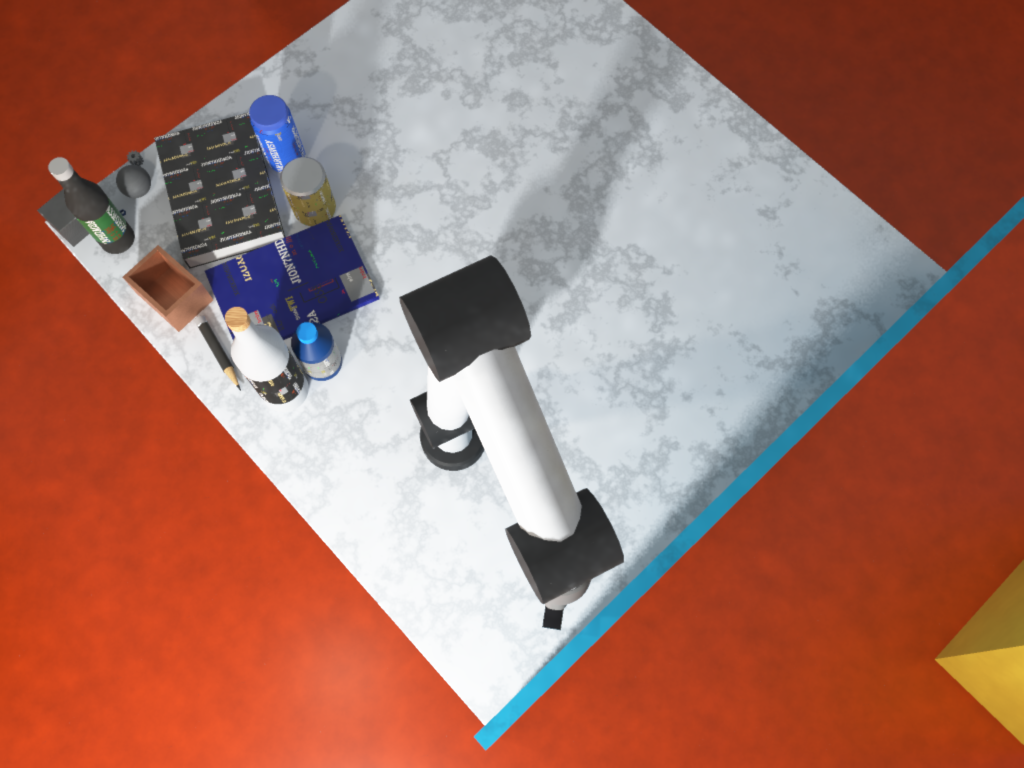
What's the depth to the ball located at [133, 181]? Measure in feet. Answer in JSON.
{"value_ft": 5.4}

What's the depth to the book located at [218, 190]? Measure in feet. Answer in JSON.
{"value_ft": 5.5}

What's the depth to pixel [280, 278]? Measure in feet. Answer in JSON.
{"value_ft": 5.4}

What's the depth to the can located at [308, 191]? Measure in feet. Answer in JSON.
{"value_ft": 5.2}

